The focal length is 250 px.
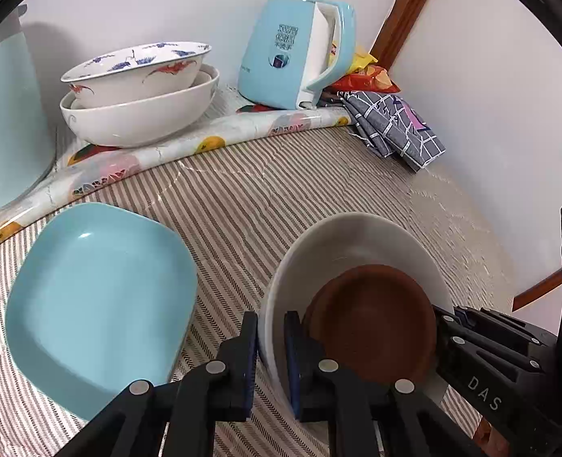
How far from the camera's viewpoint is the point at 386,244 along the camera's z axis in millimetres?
143

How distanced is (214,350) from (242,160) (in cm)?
21.1

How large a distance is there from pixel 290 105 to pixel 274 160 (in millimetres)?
131

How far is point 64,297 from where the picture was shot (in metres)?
0.13

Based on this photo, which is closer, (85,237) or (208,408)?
(208,408)

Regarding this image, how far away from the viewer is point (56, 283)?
0.426ft

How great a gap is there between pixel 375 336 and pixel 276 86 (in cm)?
36.1

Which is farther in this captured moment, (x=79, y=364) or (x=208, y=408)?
(x=79, y=364)

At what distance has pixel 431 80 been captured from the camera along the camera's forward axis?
52.9cm

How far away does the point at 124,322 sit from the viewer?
140 millimetres

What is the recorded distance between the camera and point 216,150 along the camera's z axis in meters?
0.28

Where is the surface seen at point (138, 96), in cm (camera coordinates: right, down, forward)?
(-13.1, -12.9, 18.2)

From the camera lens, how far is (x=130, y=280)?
15.5 cm

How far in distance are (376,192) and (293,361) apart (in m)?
0.30

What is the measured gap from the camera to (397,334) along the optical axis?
0.386 feet

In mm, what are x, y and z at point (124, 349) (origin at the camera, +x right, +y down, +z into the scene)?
(-106, 80, 129)

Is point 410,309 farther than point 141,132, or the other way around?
point 141,132
